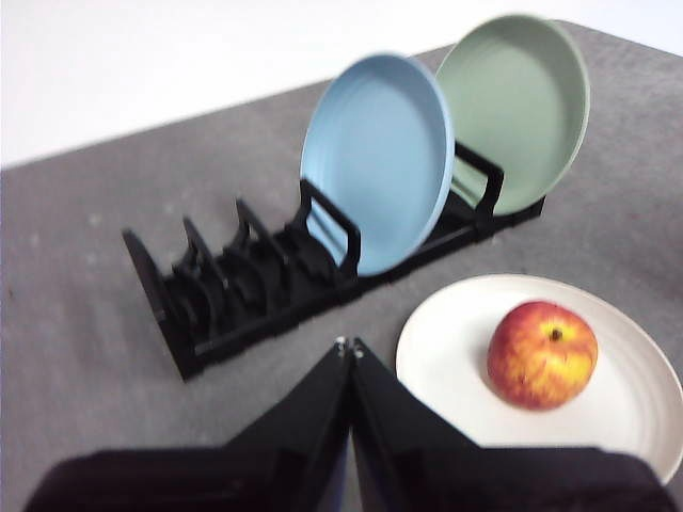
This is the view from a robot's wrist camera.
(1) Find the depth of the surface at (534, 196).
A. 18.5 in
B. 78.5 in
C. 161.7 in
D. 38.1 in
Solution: A
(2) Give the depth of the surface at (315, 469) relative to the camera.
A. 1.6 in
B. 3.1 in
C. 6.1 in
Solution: B
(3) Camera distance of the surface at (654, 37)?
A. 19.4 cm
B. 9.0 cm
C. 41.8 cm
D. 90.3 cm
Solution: D
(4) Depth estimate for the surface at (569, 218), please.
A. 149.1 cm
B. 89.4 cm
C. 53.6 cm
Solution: C
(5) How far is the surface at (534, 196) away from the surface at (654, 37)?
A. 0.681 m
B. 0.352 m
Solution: A
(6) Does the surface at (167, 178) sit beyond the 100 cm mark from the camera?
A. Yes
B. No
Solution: B
